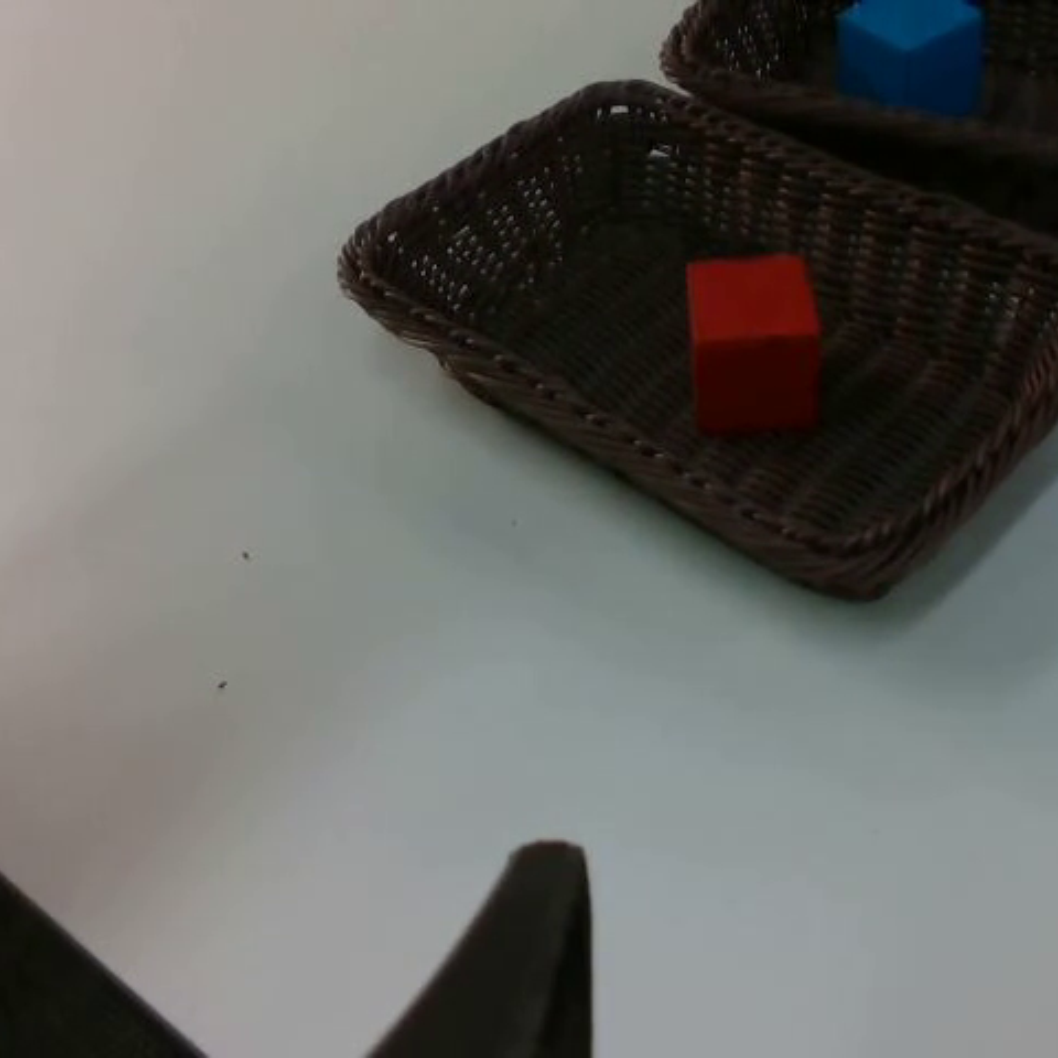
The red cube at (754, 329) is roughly five centimetres across.
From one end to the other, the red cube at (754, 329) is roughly seven centimetres.
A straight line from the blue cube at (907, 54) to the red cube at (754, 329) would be twenty centimetres long.
